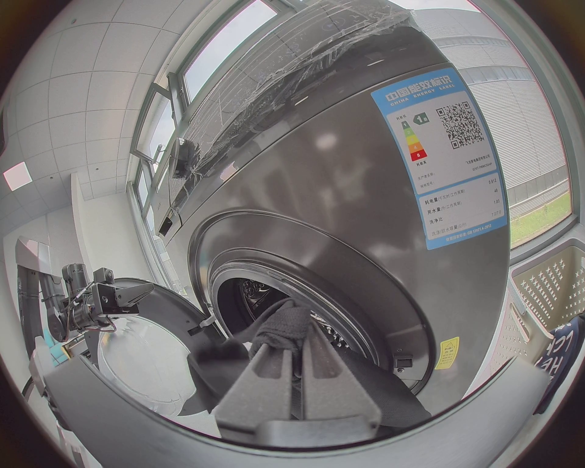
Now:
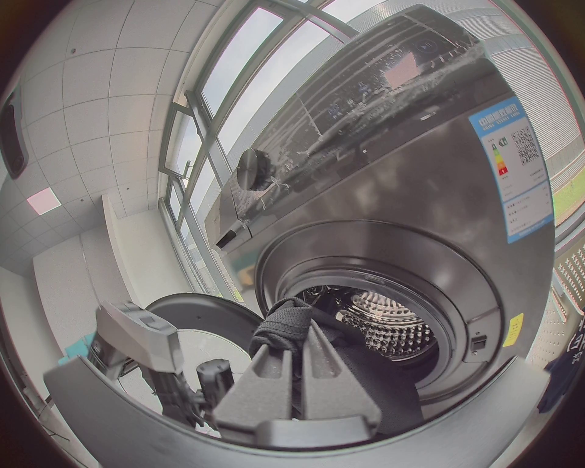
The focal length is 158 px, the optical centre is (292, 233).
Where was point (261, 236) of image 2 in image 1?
[188, 225]
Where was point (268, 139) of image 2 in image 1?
[194, 129]
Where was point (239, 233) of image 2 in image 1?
[173, 221]
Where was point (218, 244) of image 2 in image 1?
[160, 231]
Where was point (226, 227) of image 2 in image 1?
[164, 214]
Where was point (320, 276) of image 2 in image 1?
[235, 269]
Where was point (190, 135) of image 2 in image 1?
[166, 119]
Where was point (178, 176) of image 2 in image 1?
[148, 160]
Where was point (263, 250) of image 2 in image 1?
[190, 239]
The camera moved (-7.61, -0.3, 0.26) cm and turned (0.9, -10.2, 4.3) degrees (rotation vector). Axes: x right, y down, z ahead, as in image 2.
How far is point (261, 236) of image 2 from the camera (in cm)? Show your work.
Match in image 1: (188, 225)
Lens distortion: too large to triangulate
Depth ~ 25.2 cm
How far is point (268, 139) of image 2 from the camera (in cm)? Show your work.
Match in image 1: (194, 129)
Lens distortion: too large to triangulate
Depth ~ 18.2 cm
